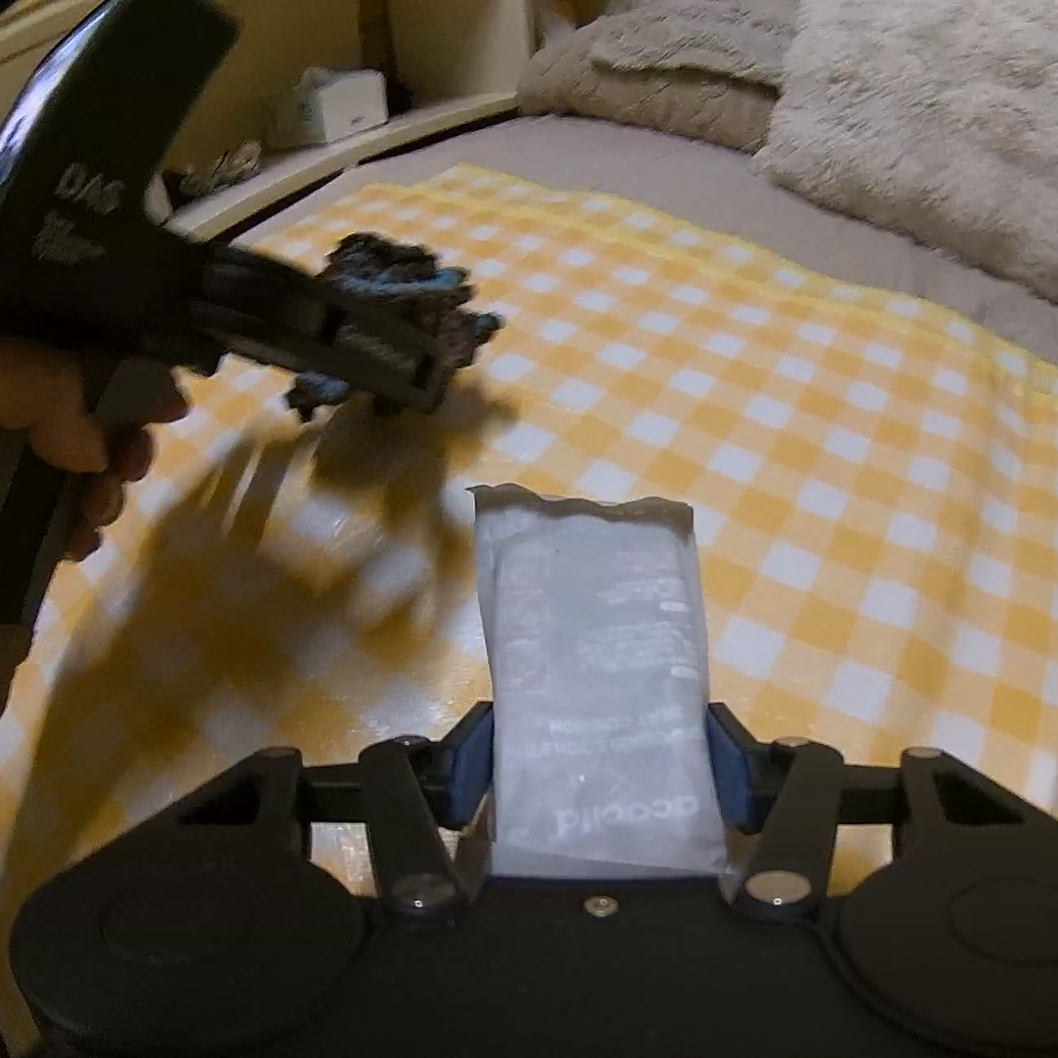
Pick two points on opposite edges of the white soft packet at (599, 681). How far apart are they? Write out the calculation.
Real span ≈ 4.7 cm
Endpoints: (492, 687), (707, 676)
Span in the image = sqrt((707 - 492)^2 + (687 - 676)^2) = 215 px
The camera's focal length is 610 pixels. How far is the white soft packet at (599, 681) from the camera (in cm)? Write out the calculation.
Depth = focal length * real span / span in the image = 610 * 4.7 / 215 = 13.3 cm
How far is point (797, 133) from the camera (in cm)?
43.6
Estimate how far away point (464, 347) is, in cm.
20.6
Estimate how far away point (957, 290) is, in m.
0.36
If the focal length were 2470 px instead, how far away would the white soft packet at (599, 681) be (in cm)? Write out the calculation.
Depth = focal length * real span / span in the image = 2470 * 4.7 / 215 = 54.0 cm
